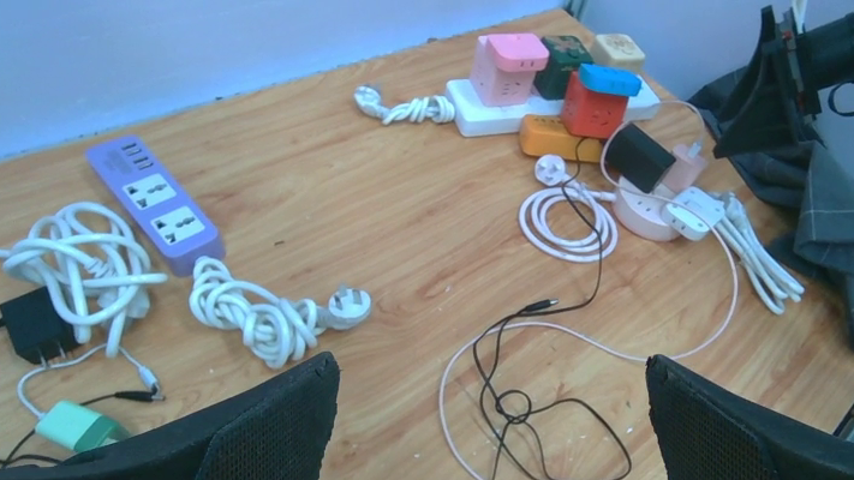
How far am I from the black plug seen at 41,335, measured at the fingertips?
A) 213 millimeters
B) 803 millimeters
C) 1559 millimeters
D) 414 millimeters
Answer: D
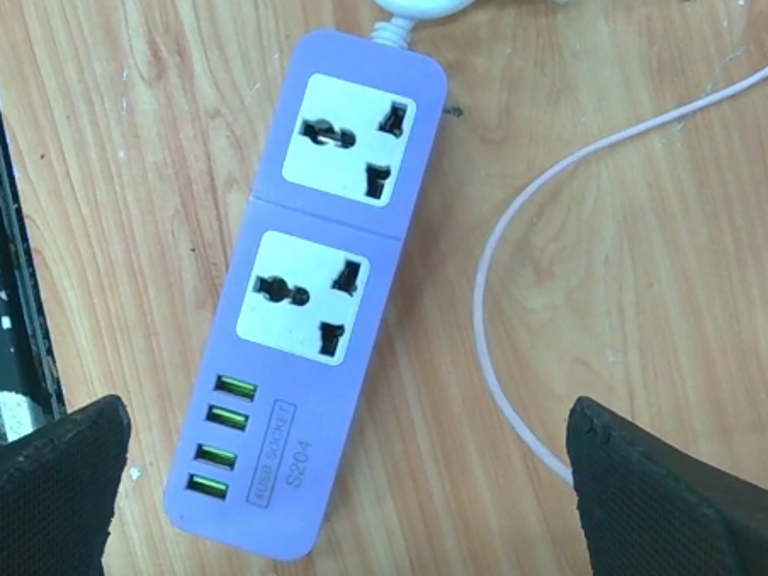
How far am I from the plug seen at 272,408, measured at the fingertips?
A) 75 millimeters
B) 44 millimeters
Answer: A
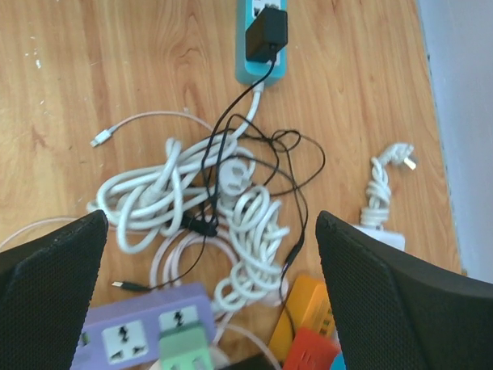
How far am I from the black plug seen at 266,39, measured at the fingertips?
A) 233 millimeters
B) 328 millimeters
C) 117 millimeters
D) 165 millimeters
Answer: A
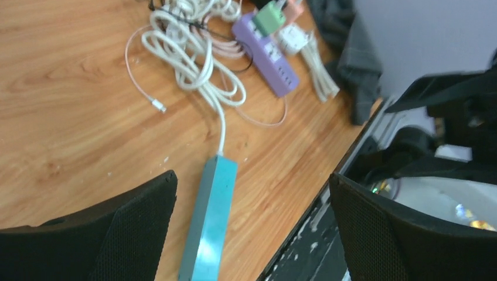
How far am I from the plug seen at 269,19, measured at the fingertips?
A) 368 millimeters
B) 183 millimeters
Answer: A
